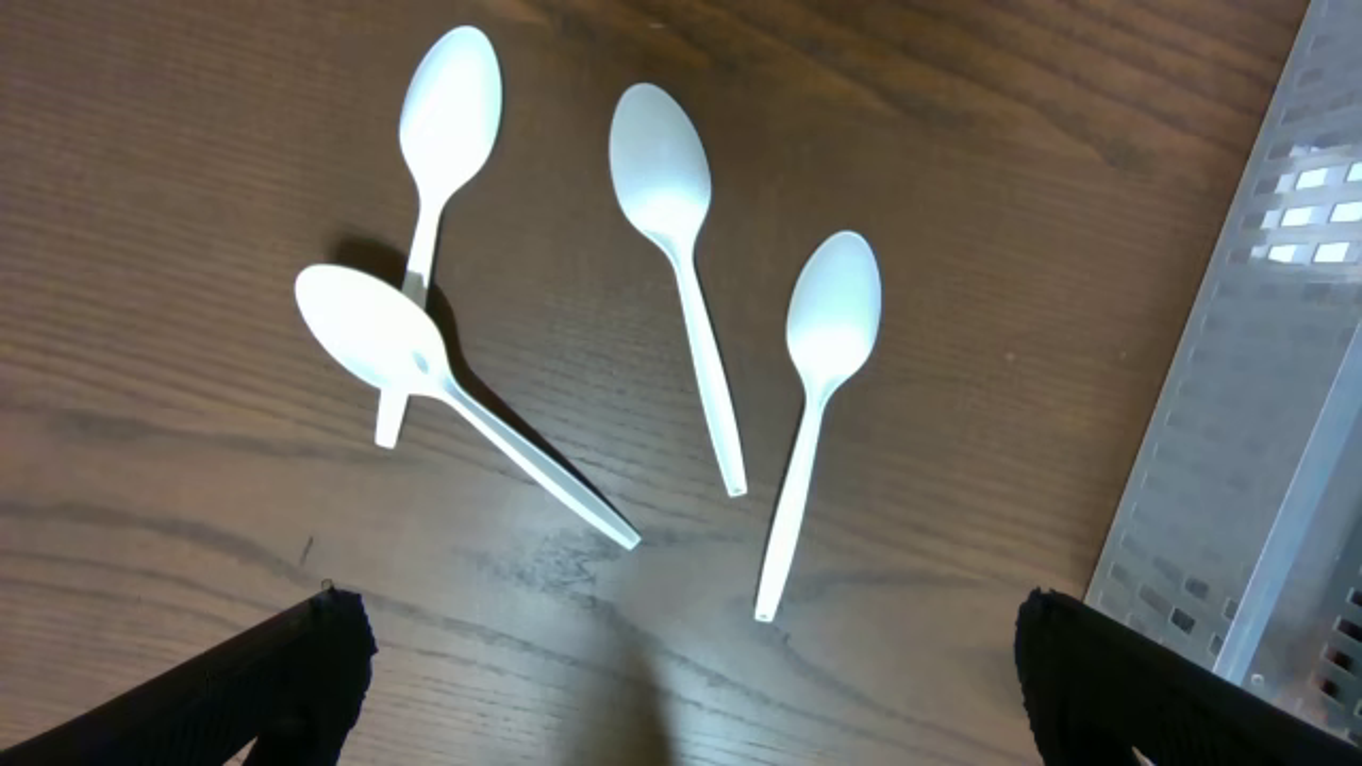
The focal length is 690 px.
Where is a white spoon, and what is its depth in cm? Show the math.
Pixel: (660, 169)
Opposite edges: (638, 86), (740, 495)
Size in the image = sqrt((740 - 638)**2 + (495 - 86)**2) = 422 px
Real size ~ 16.9 cm
Depth = focal length * real size / size in the image = 690 * 16.9 / 422 = 27.6 cm
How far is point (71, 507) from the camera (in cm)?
29.0
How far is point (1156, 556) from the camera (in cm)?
26.6
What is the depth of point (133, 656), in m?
0.302
